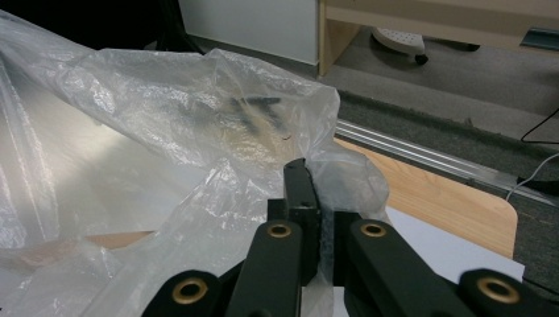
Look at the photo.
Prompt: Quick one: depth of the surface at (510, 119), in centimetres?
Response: 125.8

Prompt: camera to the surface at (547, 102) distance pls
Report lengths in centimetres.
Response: 130.9

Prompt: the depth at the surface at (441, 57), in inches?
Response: 63.0

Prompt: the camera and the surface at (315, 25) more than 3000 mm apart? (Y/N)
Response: N

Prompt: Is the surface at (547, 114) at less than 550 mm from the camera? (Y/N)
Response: N

